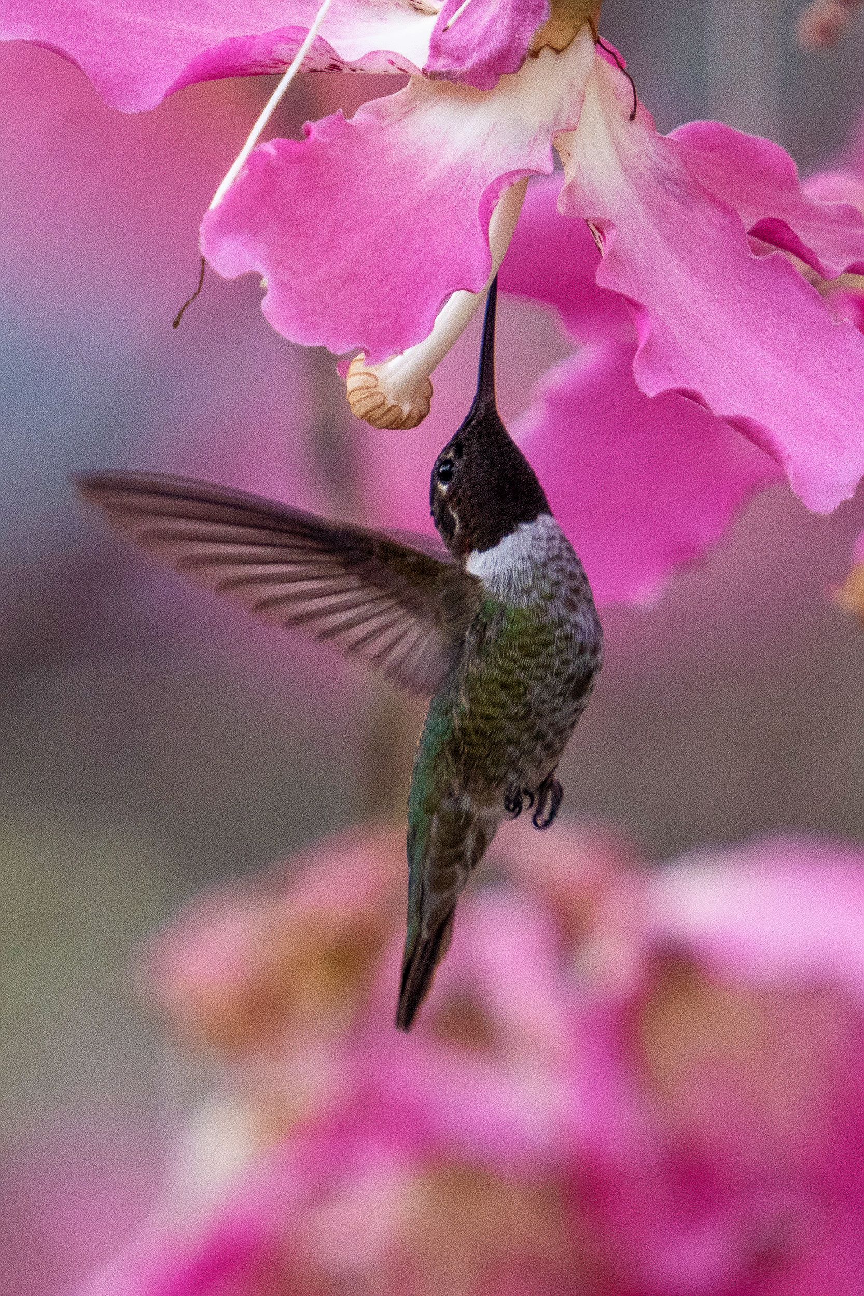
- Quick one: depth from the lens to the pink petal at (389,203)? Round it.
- 29 centimetres
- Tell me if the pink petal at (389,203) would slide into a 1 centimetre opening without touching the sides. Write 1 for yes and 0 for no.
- 0
